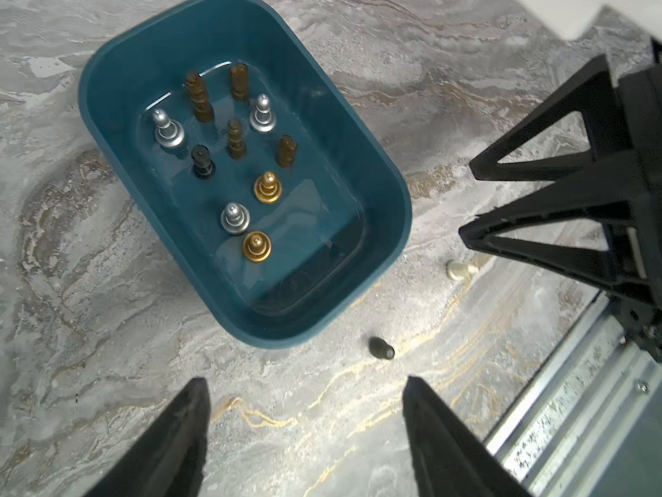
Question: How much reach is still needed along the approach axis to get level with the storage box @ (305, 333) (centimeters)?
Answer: ~8.6 centimeters

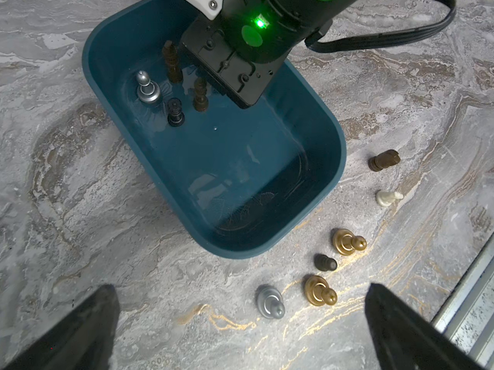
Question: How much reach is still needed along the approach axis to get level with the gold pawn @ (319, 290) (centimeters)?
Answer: ~10.3 centimeters

